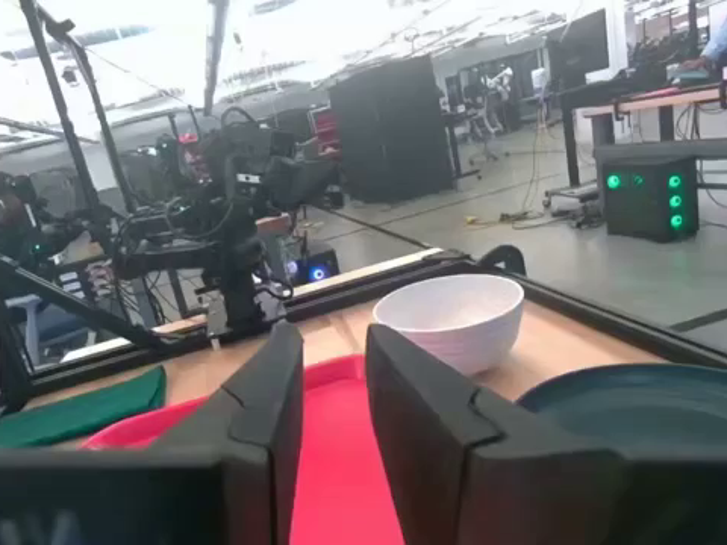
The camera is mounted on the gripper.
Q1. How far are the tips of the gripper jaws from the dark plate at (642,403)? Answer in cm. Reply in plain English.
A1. The dark plate at (642,403) sits 37 cm from the gripper's fingertips.

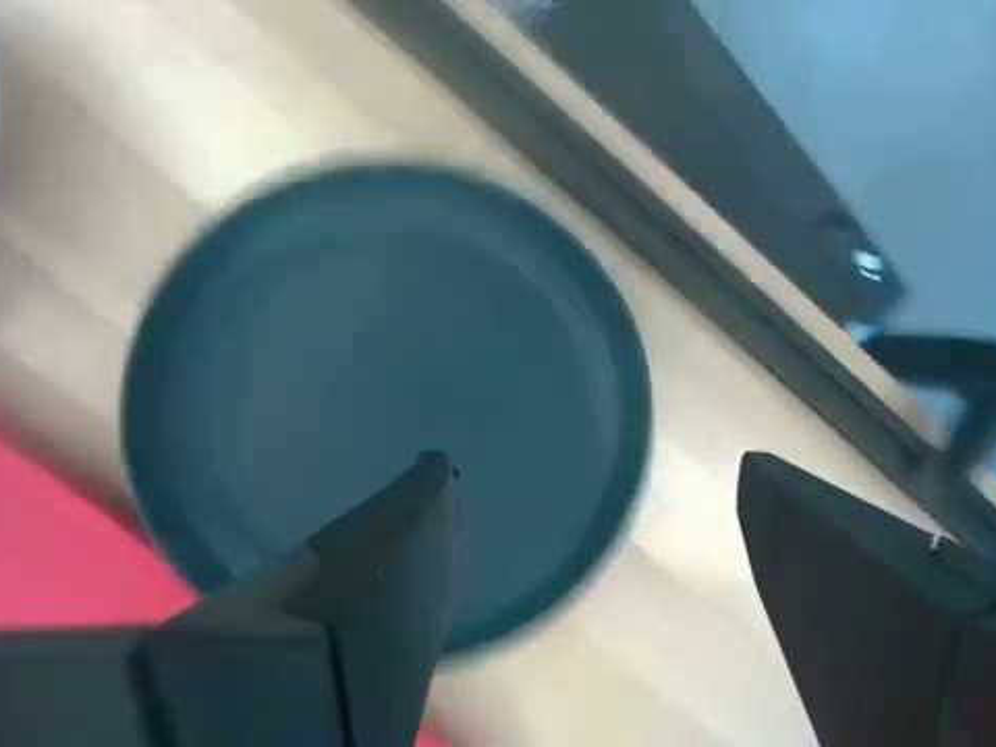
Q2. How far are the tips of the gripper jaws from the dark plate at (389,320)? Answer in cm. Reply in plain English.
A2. The dark plate at (389,320) sits 19 cm from the gripper's fingertips.

